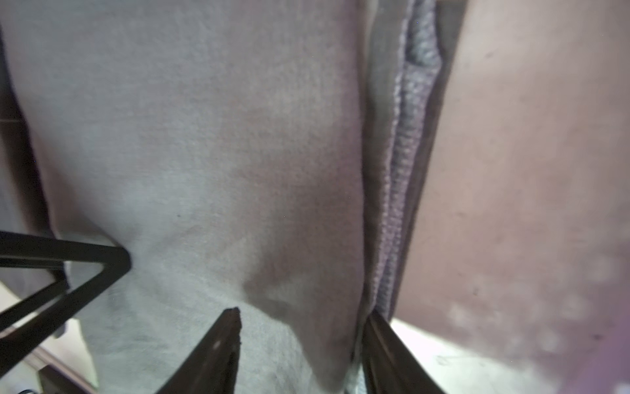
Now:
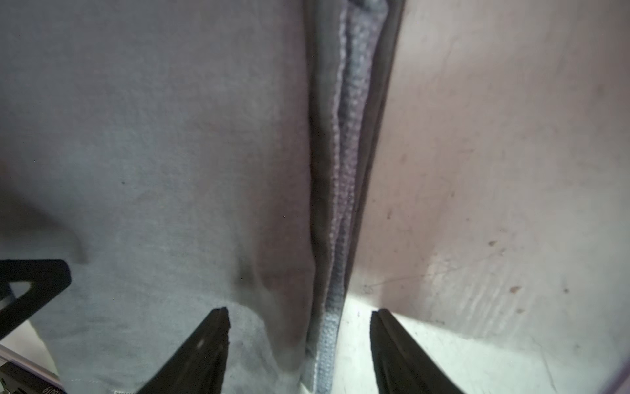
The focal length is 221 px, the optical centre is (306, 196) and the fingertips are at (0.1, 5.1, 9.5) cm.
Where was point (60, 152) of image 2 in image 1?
[124, 191]
